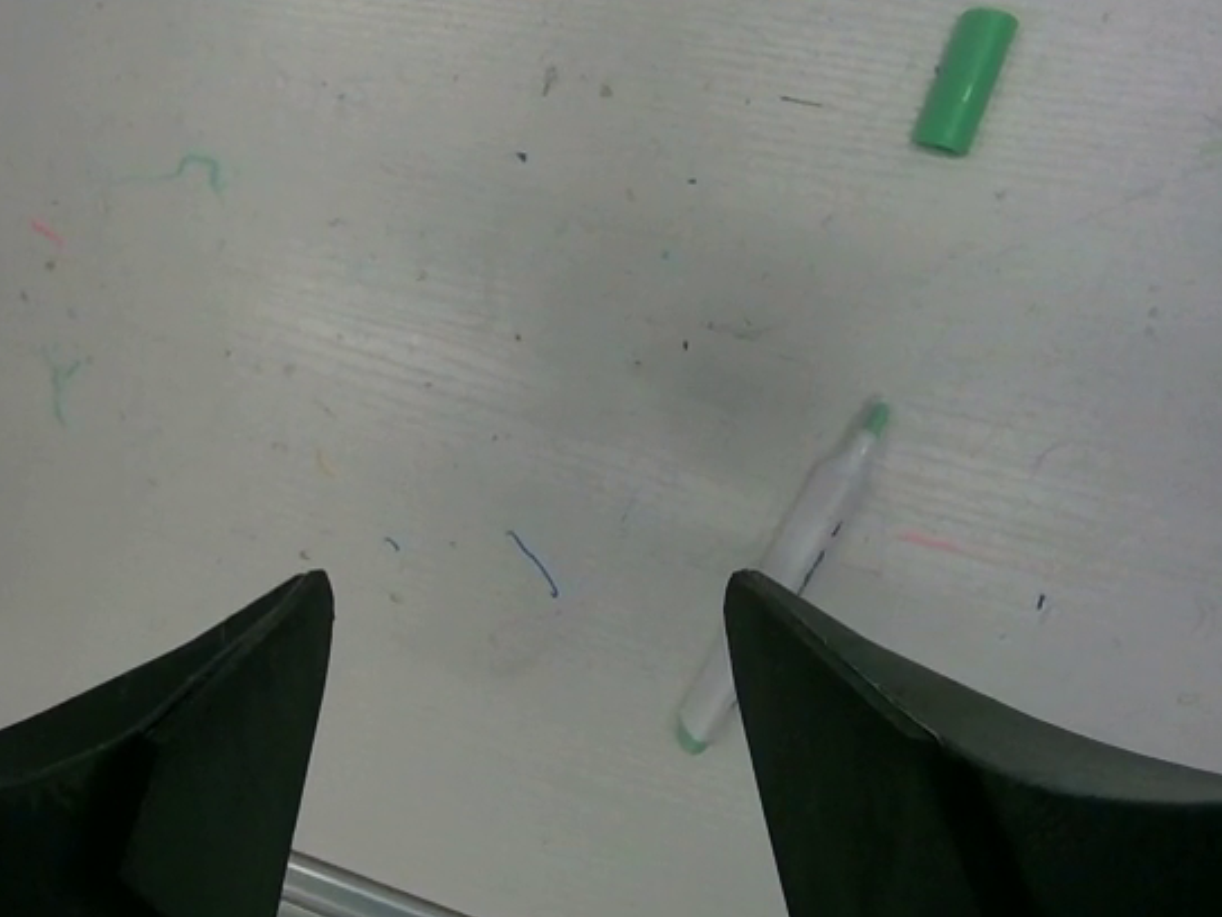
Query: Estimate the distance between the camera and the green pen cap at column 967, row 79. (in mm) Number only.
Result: 197
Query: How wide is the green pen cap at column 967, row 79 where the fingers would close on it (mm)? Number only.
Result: 13
